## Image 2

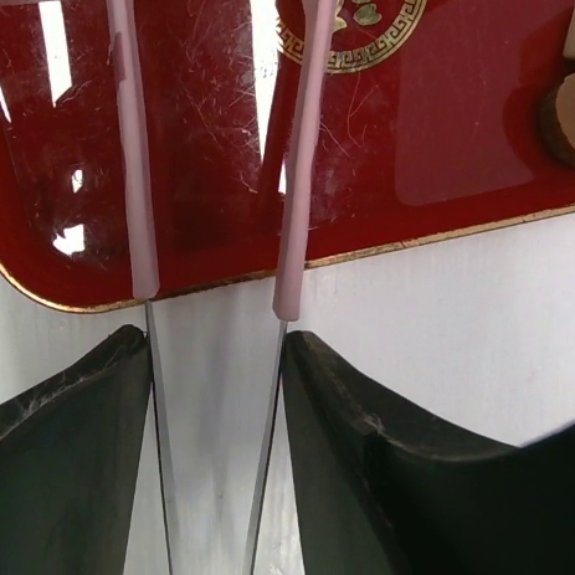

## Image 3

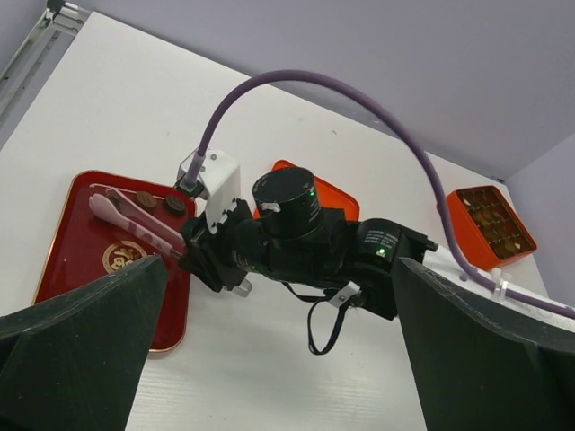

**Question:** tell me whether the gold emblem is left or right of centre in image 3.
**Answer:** left

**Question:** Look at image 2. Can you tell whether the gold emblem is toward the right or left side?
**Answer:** right

